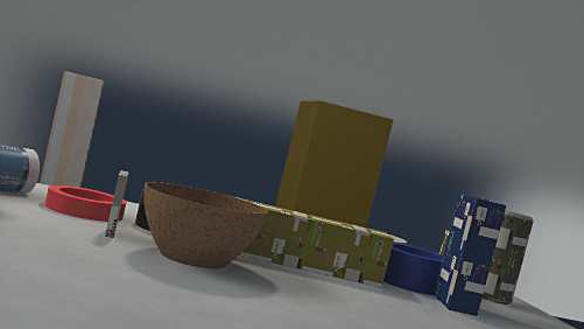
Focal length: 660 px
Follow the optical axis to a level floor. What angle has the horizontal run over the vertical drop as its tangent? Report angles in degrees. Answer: roughly 88 degrees
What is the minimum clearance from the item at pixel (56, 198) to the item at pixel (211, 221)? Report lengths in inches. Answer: roughly 4.0 inches
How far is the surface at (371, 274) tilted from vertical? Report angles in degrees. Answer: roughly 0 degrees
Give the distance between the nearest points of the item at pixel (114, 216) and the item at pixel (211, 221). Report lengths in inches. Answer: roughly 1.0 inches
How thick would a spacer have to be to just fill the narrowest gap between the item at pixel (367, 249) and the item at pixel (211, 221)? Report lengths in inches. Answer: roughly 0.4 inches
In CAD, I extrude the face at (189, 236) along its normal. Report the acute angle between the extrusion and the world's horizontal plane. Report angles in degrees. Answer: roughly 26 degrees
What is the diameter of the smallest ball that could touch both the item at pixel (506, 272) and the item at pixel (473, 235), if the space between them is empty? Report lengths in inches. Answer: roughly 3.2 inches
